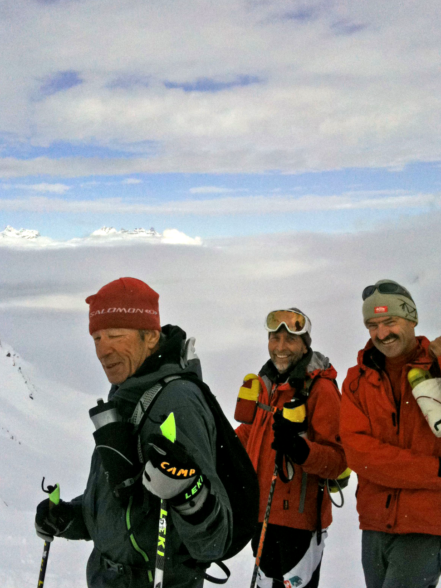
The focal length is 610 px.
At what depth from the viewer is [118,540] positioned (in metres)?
2.74

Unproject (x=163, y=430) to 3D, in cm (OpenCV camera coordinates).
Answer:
(-23, 55, 243)

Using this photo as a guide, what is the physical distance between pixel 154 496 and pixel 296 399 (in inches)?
82.6

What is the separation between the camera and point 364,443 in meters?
3.75

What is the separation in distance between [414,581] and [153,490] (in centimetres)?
200

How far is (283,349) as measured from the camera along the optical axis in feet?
15.9

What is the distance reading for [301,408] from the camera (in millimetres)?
4510

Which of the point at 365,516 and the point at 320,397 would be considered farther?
the point at 320,397

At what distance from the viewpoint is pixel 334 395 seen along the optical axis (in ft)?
15.3

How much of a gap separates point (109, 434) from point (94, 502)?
1.76 feet

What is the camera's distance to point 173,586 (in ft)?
9.02

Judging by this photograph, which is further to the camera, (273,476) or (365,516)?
(273,476)

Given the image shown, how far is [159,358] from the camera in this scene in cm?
290

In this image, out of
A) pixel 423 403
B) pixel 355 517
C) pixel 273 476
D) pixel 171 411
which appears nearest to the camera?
pixel 171 411

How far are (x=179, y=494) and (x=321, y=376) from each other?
2.61 m

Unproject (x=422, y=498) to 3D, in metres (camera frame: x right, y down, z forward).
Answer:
(1.21, 1.23, 3.60)

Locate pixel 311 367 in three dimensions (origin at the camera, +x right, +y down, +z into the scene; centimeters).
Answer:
(72, 59, 480)

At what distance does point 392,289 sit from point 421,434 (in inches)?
37.8

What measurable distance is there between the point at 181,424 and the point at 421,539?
1.90m

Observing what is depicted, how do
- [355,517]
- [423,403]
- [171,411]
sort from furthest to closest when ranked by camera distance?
[355,517]
[423,403]
[171,411]

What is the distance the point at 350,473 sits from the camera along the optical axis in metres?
4.55

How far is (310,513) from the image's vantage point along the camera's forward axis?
4.50m

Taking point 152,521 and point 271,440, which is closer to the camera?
point 152,521
